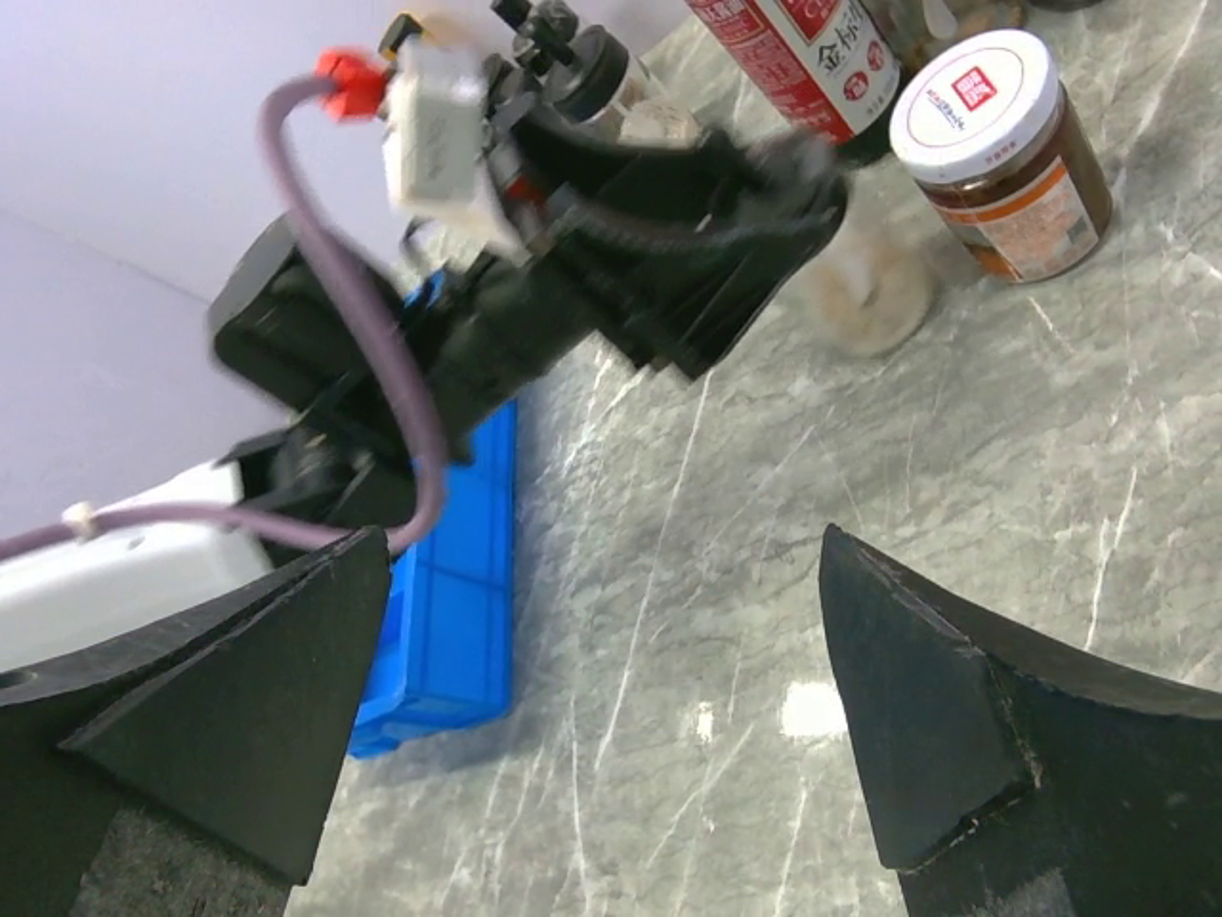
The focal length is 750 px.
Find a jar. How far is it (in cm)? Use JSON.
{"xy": [986, 128], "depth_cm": 27.9}
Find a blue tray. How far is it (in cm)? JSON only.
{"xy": [443, 663], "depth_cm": 45.7}
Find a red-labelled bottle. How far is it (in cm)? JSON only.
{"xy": [816, 56], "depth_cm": 38.1}
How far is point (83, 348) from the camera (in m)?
0.869
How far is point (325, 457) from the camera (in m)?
0.332
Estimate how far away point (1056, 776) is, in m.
0.067
